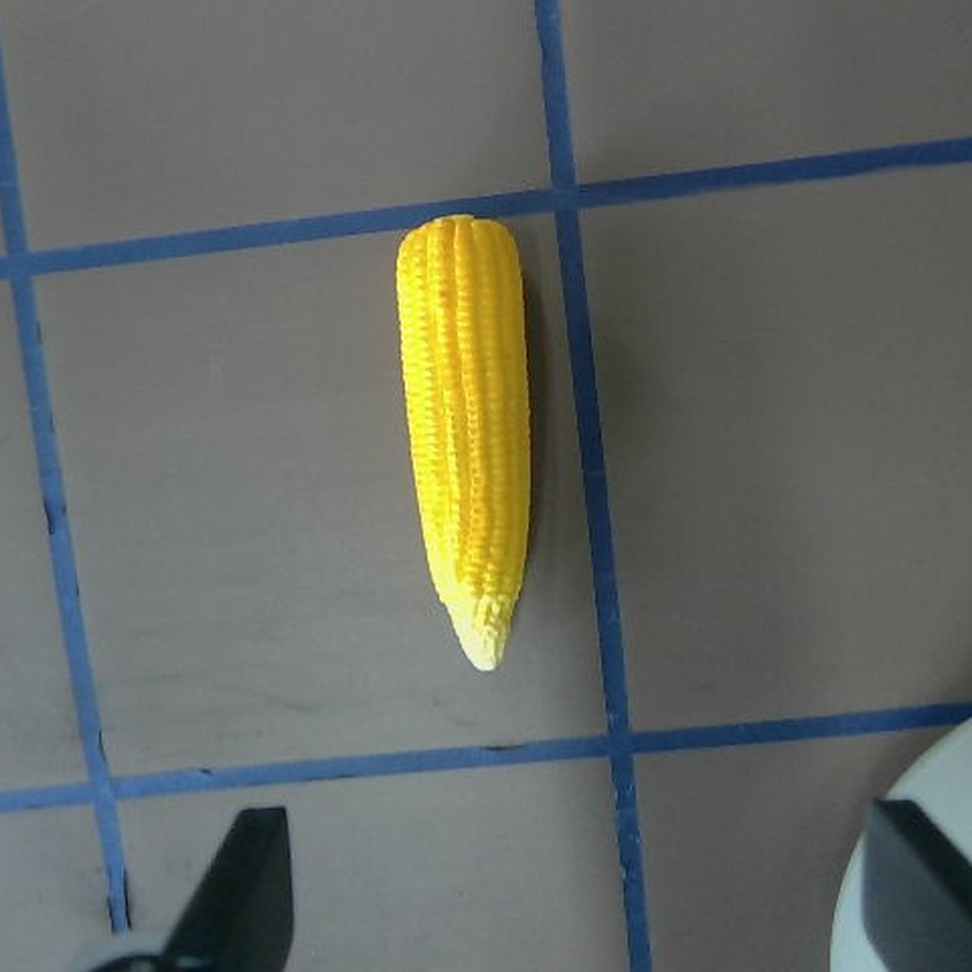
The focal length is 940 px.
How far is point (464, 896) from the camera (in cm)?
43.2
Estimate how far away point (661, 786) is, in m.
0.421
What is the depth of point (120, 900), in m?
0.441
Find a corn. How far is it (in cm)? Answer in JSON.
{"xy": [456, 268], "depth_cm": 36.1}
